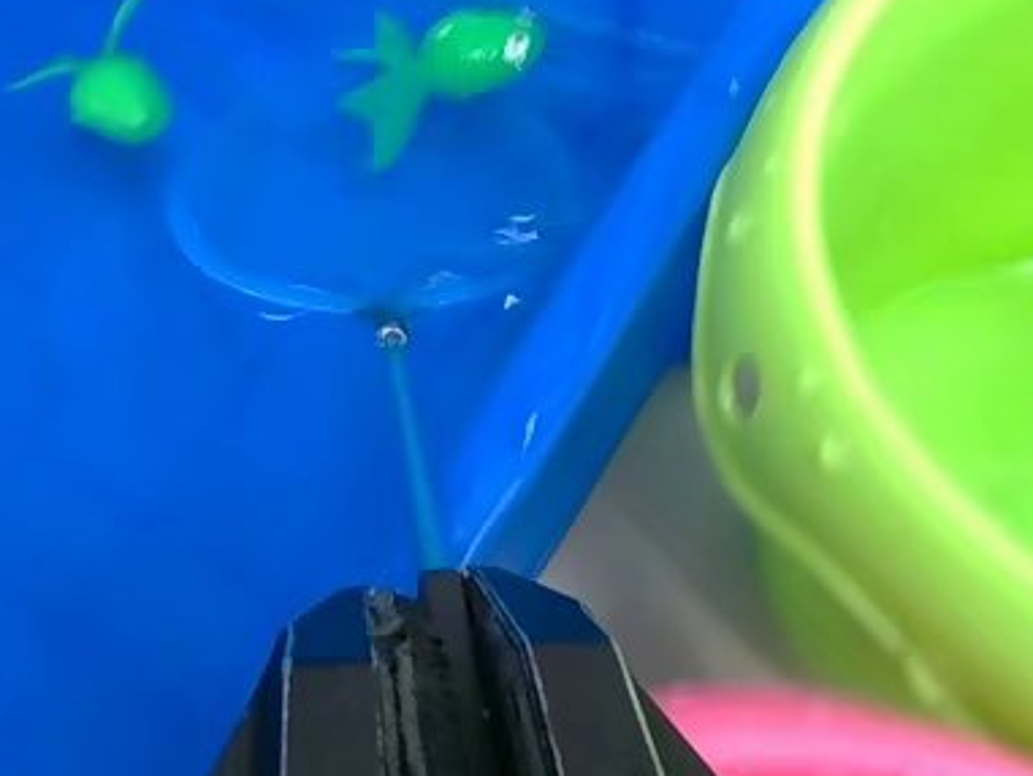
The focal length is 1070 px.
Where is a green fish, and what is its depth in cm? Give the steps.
Pixel: (446, 63)
Opposite edges: (352, 113), (497, 12)
Apparent size = √((497 − 352)² + (113 − 12)²) = 177 px
Real size ≈ 3.4 cm
Depth = focal length × real size / apparent size = 1070 × 3.4 / 177 = 20.6 cm
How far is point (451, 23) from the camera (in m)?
0.210
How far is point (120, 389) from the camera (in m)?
0.211
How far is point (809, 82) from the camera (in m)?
0.118
